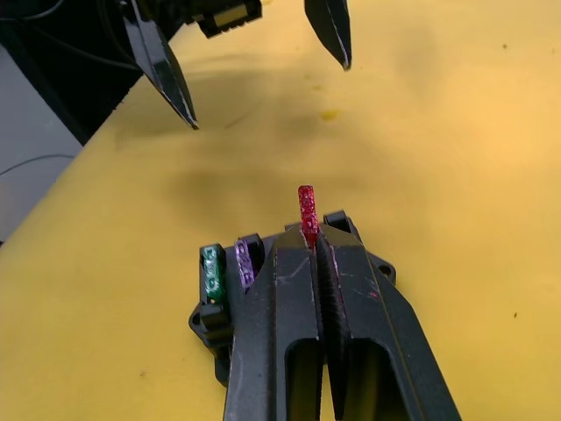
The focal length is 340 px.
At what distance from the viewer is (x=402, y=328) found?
63mm

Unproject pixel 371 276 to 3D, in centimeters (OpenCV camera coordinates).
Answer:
(1.8, 1.4, 7.0)

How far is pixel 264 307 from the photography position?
0.215ft

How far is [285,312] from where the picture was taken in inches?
2.46

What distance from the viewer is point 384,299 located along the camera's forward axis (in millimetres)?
67

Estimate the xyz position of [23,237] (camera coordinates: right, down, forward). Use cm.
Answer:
(-16.2, 1.9, 21.4)

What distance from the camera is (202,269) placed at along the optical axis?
13.3cm

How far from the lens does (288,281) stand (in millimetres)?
69

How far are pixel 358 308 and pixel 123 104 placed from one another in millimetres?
298

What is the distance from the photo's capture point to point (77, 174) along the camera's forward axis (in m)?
0.24

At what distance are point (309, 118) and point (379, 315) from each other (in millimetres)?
182

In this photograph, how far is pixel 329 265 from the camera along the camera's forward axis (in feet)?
0.25

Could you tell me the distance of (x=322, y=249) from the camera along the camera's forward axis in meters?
0.08

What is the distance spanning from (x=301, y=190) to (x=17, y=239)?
0.669ft

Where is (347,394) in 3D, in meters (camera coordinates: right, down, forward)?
(0.013, 0.035, 0.064)

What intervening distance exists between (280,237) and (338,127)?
14.7cm

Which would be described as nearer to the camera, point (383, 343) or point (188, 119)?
point (383, 343)

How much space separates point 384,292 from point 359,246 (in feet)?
0.04
